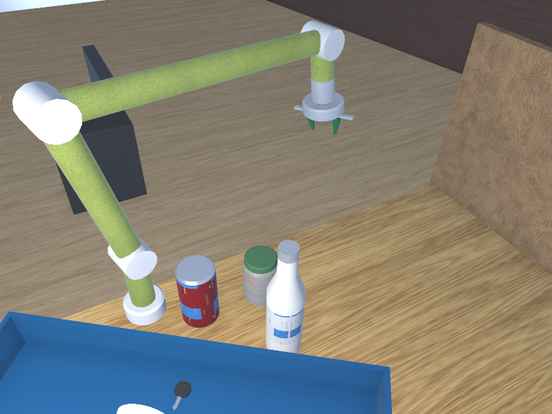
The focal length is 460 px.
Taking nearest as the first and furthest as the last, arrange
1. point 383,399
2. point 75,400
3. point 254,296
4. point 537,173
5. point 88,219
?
point 383,399, point 75,400, point 254,296, point 537,173, point 88,219

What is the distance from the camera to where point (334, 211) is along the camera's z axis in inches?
82.59

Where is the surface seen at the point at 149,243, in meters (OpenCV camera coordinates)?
(-0.531, 0.155, 1.910)

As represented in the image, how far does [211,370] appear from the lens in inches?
28.92

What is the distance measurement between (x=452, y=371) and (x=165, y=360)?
0.469m

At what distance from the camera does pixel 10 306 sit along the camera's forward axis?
1.652 metres

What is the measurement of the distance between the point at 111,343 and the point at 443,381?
53.6 centimetres

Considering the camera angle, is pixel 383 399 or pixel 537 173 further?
pixel 537 173

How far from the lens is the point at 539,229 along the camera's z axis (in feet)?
2.972

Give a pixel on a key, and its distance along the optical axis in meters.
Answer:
(181,392), 0.703 meters

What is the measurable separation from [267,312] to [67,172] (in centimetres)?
35.1

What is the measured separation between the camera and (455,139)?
3.382 feet

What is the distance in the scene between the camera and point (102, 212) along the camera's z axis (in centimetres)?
62.7

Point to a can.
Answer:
(197, 290)

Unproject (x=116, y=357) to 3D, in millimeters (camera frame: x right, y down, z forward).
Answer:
(-262, 248, 748)

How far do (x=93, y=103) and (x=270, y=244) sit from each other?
0.509 m

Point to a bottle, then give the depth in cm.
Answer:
(286,301), 66.6 cm

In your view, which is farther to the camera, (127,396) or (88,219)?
(88,219)

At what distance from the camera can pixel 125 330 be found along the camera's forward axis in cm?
70.4

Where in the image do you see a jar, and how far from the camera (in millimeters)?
(258, 273), 779 millimeters

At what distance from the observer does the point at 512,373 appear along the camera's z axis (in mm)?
747
